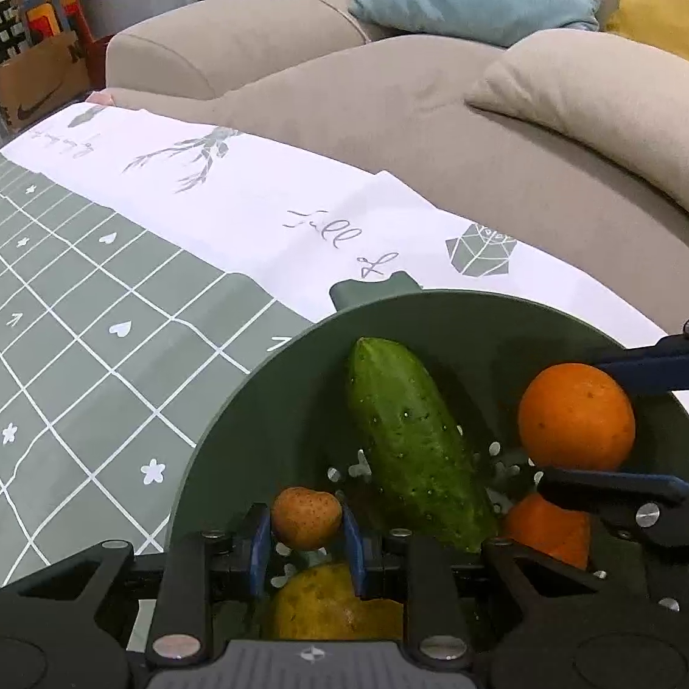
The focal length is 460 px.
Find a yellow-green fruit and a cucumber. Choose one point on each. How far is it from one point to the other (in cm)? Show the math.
Yellow-green fruit: pixel (317, 605), depth ≈ 13.2 cm
Cucumber: pixel (425, 476), depth ≈ 15.0 cm
Difference across the image ≈ 5.3 cm
Depth difference = 15.0 − 13.2 = 1.8 cm
Distance = √(difference across the image² + depth difference²) = √(5.3² + 1.8²) = 5.6 cm
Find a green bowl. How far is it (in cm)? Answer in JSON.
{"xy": [283, 430], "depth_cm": 16.7}
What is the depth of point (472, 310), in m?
0.16
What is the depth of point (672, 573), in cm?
7.7
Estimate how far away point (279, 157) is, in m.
0.35
